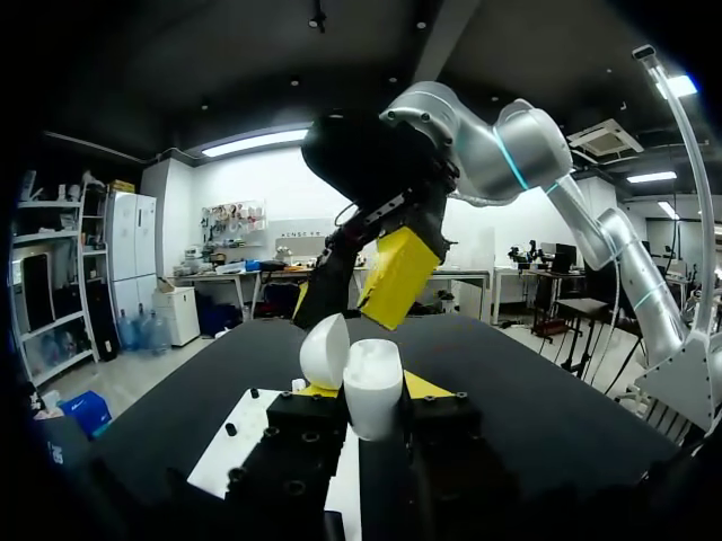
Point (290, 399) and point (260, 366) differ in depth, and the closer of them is point (290, 399).
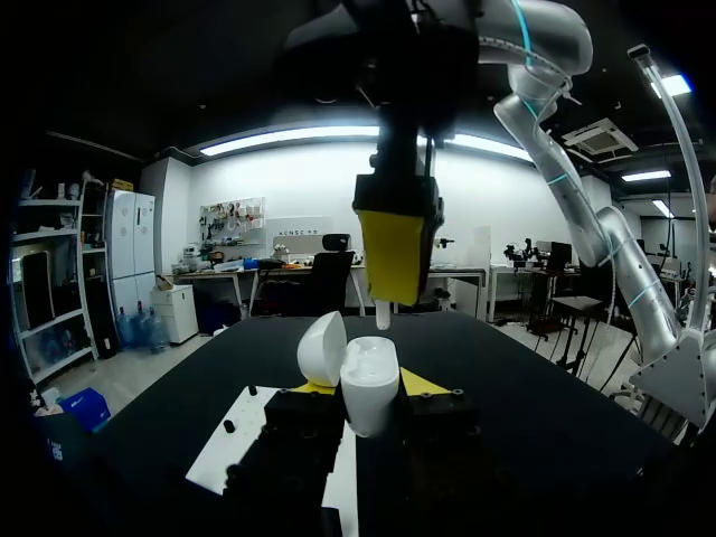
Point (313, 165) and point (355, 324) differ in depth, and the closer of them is point (355, 324).
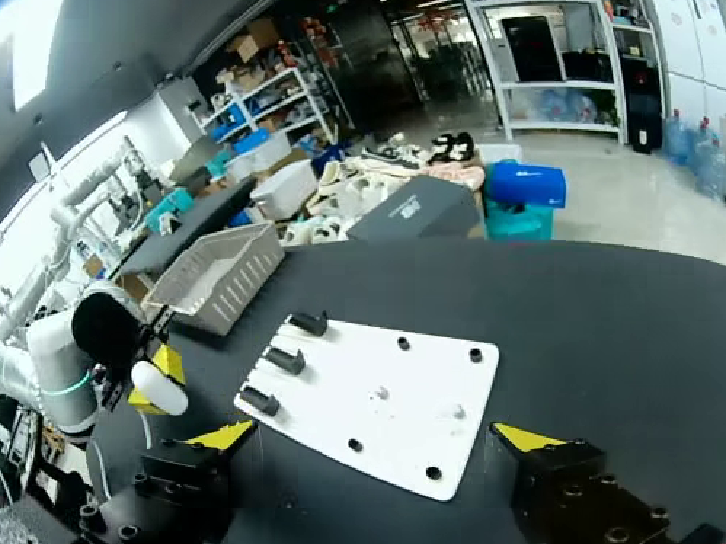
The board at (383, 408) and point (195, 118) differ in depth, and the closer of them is the board at (383, 408).
